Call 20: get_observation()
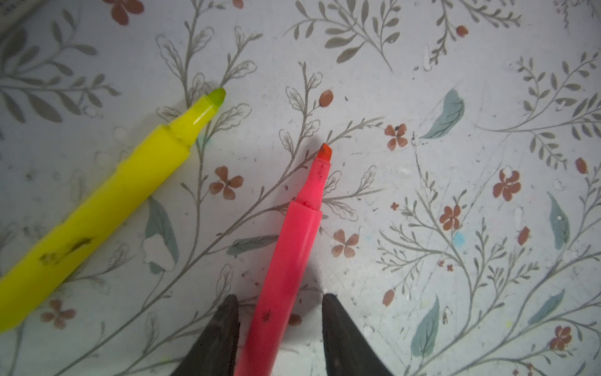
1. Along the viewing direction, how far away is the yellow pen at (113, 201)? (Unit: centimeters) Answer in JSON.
{"value_cm": 7.7}
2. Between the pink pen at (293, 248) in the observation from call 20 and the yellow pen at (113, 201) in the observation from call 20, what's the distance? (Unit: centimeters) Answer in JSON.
{"value_cm": 6.9}
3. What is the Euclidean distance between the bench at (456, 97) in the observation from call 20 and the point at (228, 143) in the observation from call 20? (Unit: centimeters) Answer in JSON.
{"value_cm": 11.3}
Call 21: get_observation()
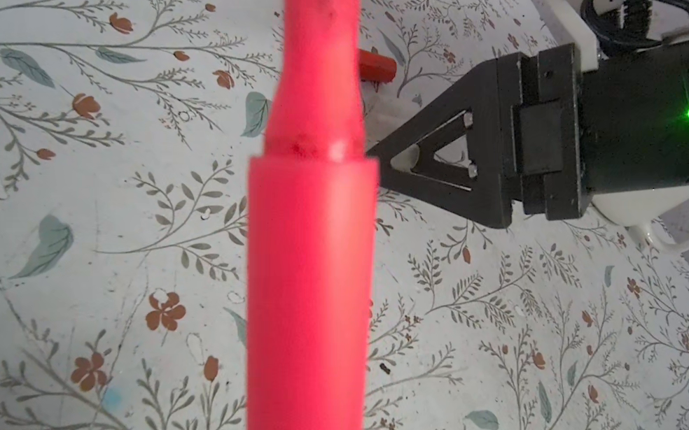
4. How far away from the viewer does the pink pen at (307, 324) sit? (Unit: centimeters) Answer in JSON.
{"value_cm": 5.4}
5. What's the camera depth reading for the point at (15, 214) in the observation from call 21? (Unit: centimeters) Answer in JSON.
{"value_cm": 16.9}
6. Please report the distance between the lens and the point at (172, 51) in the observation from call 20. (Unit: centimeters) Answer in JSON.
{"value_cm": 8.7}
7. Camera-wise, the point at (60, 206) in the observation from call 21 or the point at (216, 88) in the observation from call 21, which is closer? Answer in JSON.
{"value": "point at (60, 206) in the observation from call 21"}
